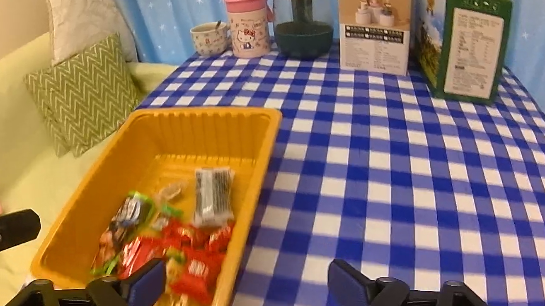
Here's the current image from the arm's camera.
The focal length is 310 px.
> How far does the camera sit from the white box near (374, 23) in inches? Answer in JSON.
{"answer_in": 18.5}
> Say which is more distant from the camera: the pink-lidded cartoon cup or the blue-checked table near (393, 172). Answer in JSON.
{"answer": "pink-lidded cartoon cup"}
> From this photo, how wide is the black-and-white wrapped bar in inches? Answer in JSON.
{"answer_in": 1.6}
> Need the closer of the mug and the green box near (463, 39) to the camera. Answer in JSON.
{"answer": "green box"}
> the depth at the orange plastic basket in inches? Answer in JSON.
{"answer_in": 15.5}
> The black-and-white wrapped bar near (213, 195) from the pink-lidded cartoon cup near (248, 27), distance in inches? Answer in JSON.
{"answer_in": 17.3}
